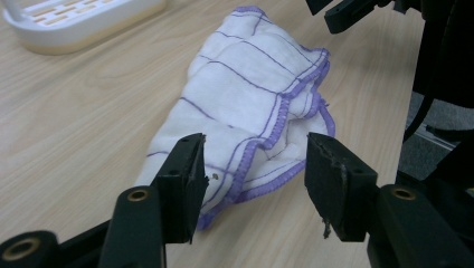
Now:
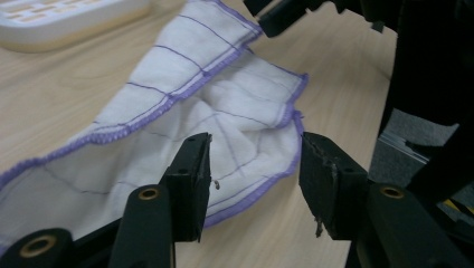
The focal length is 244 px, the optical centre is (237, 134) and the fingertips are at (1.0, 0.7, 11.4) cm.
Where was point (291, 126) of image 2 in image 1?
[318, 115]
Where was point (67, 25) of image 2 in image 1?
[89, 25]
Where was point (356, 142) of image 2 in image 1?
[383, 131]
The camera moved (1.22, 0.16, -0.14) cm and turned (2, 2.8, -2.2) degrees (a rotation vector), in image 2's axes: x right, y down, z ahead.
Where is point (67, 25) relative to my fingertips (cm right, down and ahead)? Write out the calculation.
In image 1: (89, 25)
Lens distortion: small
Corrected for the turn = (89, 25) rotated by (-2, -2.8, 2.2) degrees = (79, 26)
Parallax in x = 79 - 67 = 12 px
Pixels from centre = 79 - 237 = -158 px
Depth = (focal length · move right - pixels from centre · move ahead) / parallax = (244 · 1.22 - (-158) · (-0.14)) / 12 = (297.68 - 22.12) / 12 = 275.56 / 12 = 23.0 cm
Right of the camera ≈ -16.2 cm
Down from the camera ≈ -10.5 cm
From the fingertips = (right, down, depth) - fingertips = (-16.2, -10.5, 23.0) - (1.0, 0.7, 11.4) = (-17.2, -11.2, 11.6) cm
Would the fingertips close on that exact spot? no
